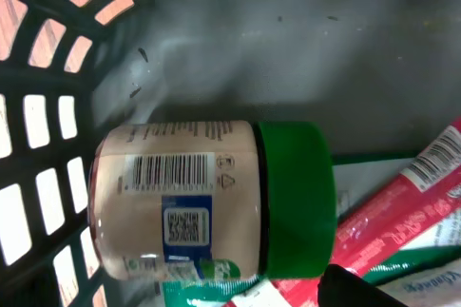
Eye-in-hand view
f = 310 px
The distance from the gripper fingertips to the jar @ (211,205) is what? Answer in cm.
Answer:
2.5 cm
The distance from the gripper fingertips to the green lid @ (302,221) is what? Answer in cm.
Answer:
4.3 cm
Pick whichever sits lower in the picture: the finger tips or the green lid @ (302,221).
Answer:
the finger tips
